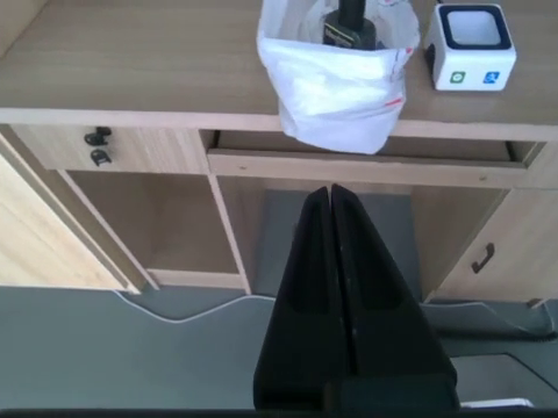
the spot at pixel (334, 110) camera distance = 44.3 cm.
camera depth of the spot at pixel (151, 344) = 108.8 cm.
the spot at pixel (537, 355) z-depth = 101.0 cm.
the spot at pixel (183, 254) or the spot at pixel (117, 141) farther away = The spot at pixel (183, 254).
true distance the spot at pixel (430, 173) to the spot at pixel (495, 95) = 14.4 cm.
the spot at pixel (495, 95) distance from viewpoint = 53.5 cm.
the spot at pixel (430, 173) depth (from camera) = 61.3 cm.
